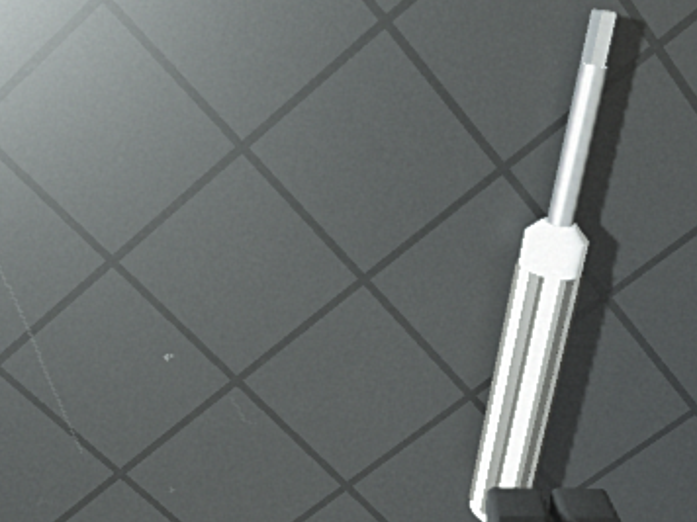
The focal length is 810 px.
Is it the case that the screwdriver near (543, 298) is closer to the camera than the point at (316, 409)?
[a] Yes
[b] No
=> a
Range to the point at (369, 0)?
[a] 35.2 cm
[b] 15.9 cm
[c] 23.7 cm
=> b
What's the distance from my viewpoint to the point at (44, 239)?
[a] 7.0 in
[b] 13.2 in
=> a
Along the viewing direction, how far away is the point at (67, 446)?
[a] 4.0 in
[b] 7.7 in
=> b
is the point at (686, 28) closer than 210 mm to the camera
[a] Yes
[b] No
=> a
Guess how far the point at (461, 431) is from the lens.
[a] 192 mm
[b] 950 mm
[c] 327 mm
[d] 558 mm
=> a
